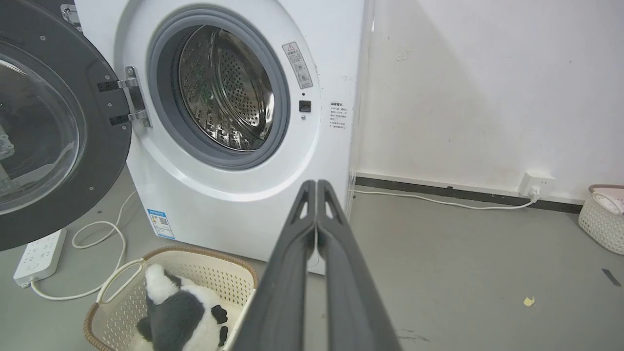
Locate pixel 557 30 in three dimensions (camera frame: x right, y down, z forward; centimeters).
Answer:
(75.2, -43.7, 68.5)

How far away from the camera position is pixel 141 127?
1.925 ft

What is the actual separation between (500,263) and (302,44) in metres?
0.842

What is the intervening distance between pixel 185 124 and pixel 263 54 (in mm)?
310

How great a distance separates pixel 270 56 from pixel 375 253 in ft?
2.101

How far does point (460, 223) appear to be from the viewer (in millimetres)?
892

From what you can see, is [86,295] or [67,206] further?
[86,295]

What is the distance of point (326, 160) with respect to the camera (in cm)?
48.0

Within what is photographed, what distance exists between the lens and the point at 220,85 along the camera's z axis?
2.466 feet

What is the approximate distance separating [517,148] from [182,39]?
1.128m

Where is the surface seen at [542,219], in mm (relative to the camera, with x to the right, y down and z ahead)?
(903, 180, 903)

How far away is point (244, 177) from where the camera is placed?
1.897 ft

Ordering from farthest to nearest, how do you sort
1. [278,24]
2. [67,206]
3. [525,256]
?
[525,256] → [67,206] → [278,24]

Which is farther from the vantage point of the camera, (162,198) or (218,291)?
(162,198)

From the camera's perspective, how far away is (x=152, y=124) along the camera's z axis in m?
0.581

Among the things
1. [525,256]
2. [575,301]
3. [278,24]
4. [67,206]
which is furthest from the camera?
[525,256]

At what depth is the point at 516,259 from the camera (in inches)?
28.96

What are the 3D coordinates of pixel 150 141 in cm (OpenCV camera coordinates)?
(-41.3, -8.2, 60.4)

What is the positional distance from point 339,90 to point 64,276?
933 mm

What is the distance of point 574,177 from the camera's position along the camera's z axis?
2.856 feet

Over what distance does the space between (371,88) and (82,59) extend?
0.818m

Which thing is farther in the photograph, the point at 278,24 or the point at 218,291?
the point at 218,291

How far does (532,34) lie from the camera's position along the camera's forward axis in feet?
2.323
